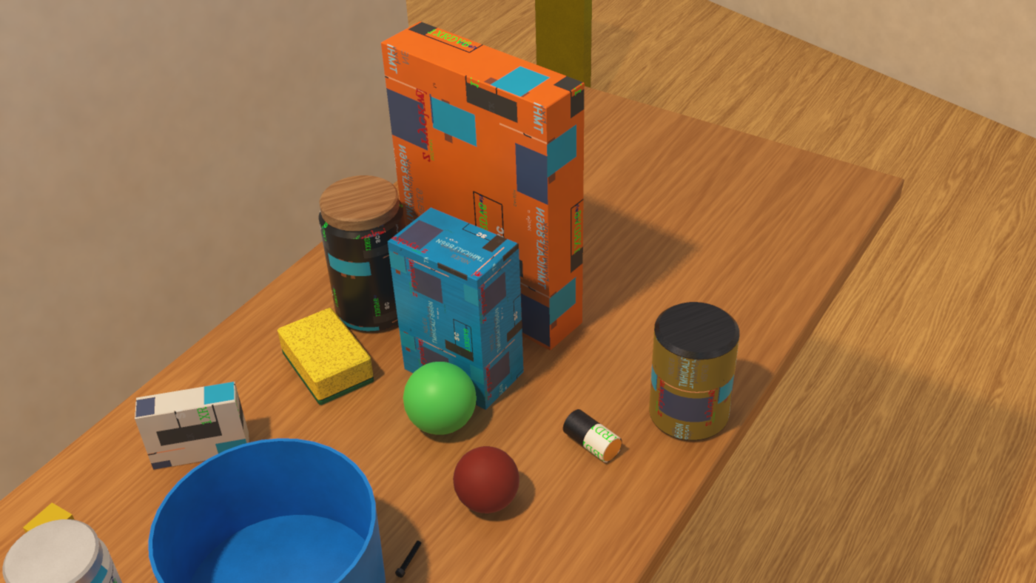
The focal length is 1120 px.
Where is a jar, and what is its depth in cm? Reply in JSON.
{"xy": [361, 249], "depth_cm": 107.5}
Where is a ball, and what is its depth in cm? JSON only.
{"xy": [486, 479], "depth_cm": 93.1}
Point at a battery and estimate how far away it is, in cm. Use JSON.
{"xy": [592, 435], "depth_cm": 100.0}
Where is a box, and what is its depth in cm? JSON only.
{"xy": [494, 159], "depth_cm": 102.0}
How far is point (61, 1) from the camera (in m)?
1.139
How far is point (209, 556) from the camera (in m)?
0.936
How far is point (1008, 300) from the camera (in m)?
2.569
